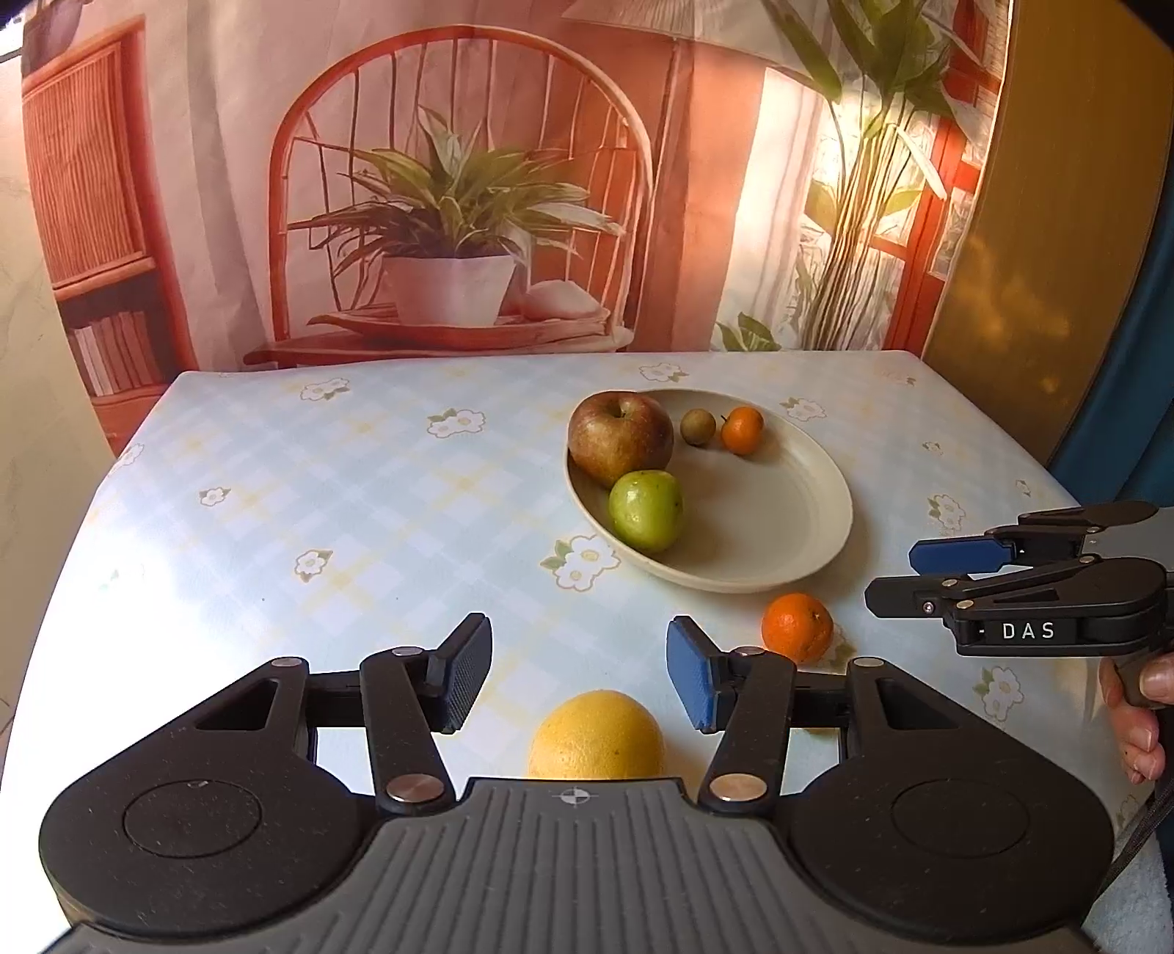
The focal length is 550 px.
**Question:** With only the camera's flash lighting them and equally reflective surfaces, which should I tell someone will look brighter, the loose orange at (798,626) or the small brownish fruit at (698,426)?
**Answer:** The loose orange

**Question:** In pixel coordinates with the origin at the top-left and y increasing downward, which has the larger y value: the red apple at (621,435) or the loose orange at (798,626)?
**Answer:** The loose orange

